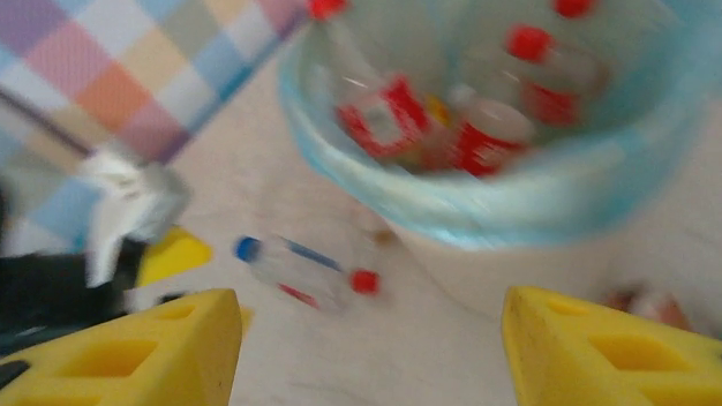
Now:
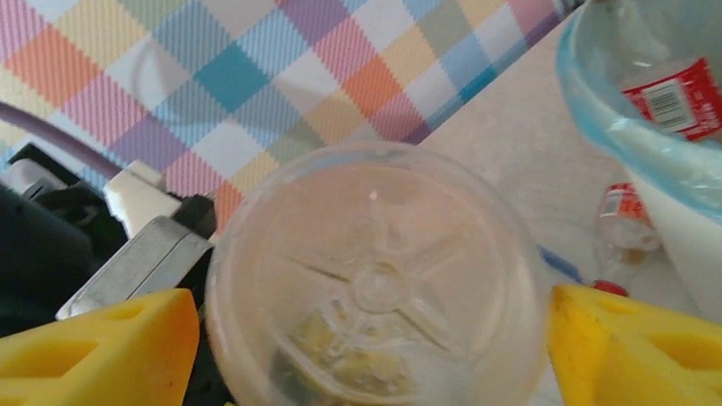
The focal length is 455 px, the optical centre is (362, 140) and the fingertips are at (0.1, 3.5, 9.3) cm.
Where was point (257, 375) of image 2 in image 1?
out of view
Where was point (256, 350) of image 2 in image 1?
out of view
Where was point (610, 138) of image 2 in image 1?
[326, 167]
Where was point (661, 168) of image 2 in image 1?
[367, 193]
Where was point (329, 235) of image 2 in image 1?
out of view
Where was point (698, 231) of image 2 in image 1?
[408, 231]
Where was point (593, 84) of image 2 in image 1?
[311, 115]
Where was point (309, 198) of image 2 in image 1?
out of view
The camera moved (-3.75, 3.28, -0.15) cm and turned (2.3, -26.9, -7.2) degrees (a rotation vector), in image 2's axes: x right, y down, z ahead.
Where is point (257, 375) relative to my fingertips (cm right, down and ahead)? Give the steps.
Match in image 1: out of view, so can't triangulate
Depth by eye ≈ 8.3 cm
Right of the camera = (x − centre x) × depth ÷ focal length = (257 − 362) × 8.3 ÷ 455 = -1.9 cm
Down from the camera = (y − centre y) × depth ÷ focal length = (375 − 140) × 8.3 ÷ 455 = 4.3 cm
Offset = (right, down, depth) − fingertips = (-1.9, 4.3, 8.3) − (0.1, 3.5, 9.3) = (-2.0, 0.8, -1.0) cm
Would closing now pinch that exact spot? maybe
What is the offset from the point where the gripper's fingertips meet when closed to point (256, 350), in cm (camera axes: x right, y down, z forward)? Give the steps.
Match in image 1: out of view, so can't triangulate
Depth by eye ≈ 8.4 cm
Right of the camera = (x − centre x) × depth ÷ focal length = (256 − 362) × 8.4 ÷ 455 = -2.0 cm
Down from the camera = (y − centre y) × depth ÷ focal length = (350 − 140) × 8.4 ÷ 455 = 3.9 cm
Offset = (right, down, depth) − fingertips = (-2.0, 3.9, 8.4) − (0.1, 3.5, 9.3) = (-2.1, 0.4, -0.9) cm
Would closing now pinch that exact spot? maybe
